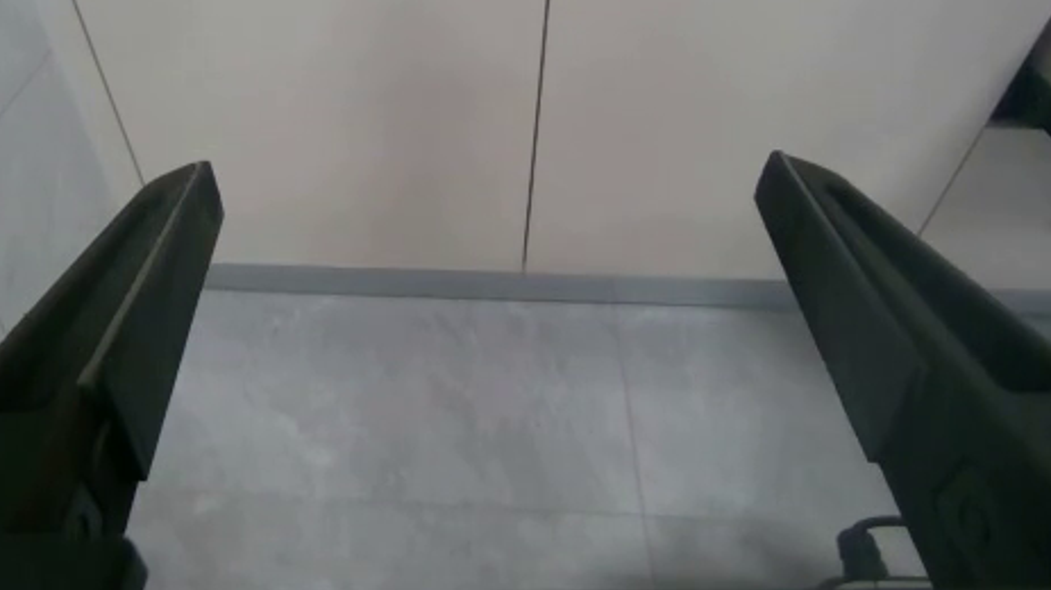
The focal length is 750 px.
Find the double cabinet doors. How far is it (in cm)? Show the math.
Location: (530, 26)
Endpoints: (89, 37), (1031, 37)
Size in the image = 1031 − 89 = 942 px
Actual size ≈ 80.3 cm
Depth = focal length × actual size ÷ size in the image = 750 × 80.3 ÷ 942 = 63.9 cm
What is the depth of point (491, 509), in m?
0.79
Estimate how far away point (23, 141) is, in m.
0.64
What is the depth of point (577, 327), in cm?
94.6
